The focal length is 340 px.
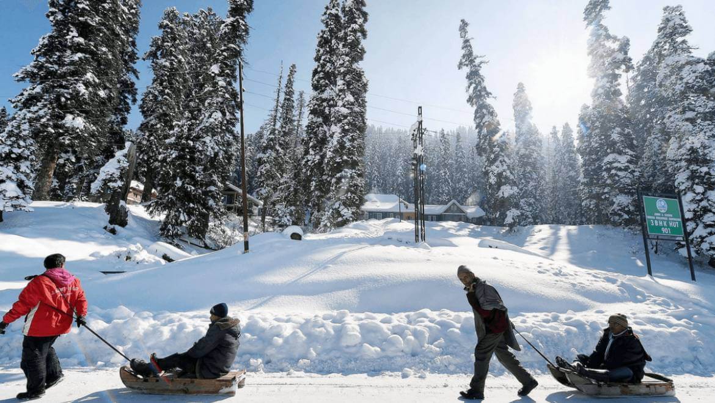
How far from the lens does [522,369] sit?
15.0 ft

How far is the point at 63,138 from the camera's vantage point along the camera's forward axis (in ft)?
64.1

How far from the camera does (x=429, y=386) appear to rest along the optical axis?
4.91 m

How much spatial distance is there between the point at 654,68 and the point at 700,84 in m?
19.3

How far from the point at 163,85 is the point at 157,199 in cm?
947

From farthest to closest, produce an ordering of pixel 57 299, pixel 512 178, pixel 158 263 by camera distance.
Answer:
pixel 512 178
pixel 158 263
pixel 57 299

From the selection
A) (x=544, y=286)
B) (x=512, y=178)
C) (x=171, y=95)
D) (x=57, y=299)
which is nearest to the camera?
(x=57, y=299)

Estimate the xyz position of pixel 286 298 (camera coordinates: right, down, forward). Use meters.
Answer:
(-1.79, 2.44, 8.45)

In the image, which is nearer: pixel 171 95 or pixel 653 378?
pixel 653 378

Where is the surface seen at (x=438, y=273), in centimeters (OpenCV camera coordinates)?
(227, 200, 942)

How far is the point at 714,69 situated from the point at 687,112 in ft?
13.8

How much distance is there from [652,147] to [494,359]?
115ft

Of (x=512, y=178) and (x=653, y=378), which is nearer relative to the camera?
(x=653, y=378)

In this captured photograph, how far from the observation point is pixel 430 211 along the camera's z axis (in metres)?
63.0

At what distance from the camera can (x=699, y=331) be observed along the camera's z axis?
700cm

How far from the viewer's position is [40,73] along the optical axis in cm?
1997

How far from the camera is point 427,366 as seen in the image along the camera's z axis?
5617mm

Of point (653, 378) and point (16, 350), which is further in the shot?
point (16, 350)

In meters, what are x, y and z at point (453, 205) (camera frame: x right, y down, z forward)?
(18.39, 0.70, 64.19)

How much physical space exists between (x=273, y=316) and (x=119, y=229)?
18516 millimetres

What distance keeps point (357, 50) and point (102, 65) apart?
57.4 feet

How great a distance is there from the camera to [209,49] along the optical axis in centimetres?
2538

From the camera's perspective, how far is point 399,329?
6414mm
